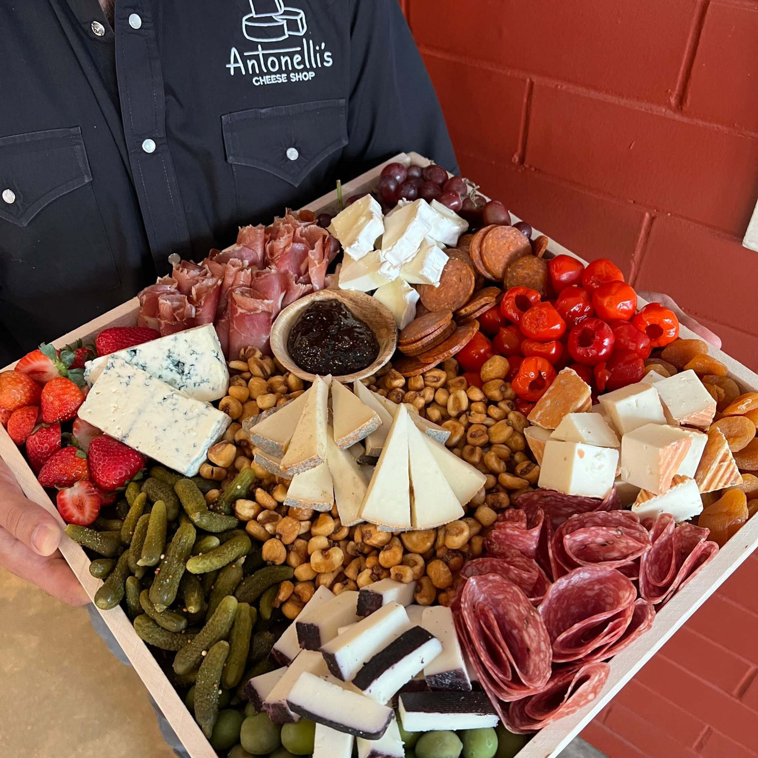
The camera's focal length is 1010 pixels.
How long is the triangular cheese slice located at (390, 481) please? No need to be exact.
Approximately 65 millimeters

Hey, how wide's the brie cheese chunk located at (358, 227)? No need to be exact.
Approximately 31 millimeters

So how far away from us is the cornichon pickle located at (209, 687) in this picture? No need to be exact.
Approximately 487 millimeters

Tell me how far into the scene the strawberry located at (123, 338) sits, measured from the camera. No need to be exact.
Approximately 597 millimeters

How far would I have to move to get from the cornichon pickle located at (209, 687) to the triangular cheese slice located at (390, 481) in a straight line? No need to be exact.
Approximately 137 millimeters

How long is it, the strawberry located at (123, 338)? No need to be exact.
Approximately 37 millimeters

